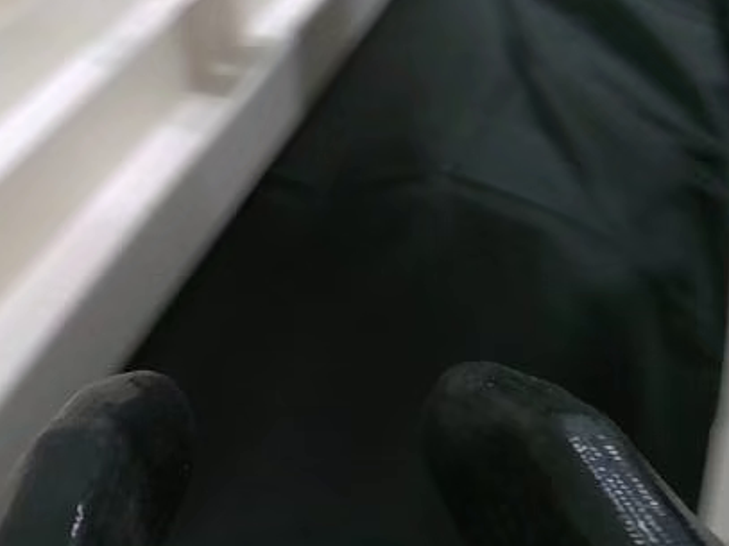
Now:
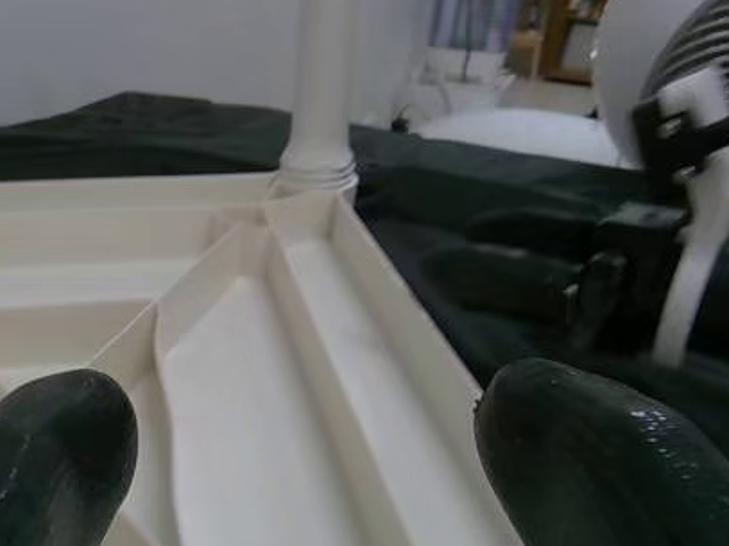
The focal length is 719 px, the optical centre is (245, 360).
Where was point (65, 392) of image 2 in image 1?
on the gripper
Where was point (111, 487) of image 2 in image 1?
on the gripper
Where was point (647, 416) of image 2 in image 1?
on the gripper
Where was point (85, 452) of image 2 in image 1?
on the gripper
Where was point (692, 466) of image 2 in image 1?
on the gripper
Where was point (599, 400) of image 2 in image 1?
on the gripper
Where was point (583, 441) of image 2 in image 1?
on the gripper
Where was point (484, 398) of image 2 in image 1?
on the gripper
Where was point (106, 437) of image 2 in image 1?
on the gripper
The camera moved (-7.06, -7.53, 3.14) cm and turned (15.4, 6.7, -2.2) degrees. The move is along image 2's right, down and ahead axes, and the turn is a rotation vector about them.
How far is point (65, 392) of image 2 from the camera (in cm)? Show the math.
Same point in image 1: it moves with the camera, so can't triangulate
Estimated depth ≈ 8.9 cm
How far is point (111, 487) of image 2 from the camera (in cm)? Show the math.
Same point in image 1: it moves with the camera, so can't triangulate
Estimated depth ≈ 9.0 cm
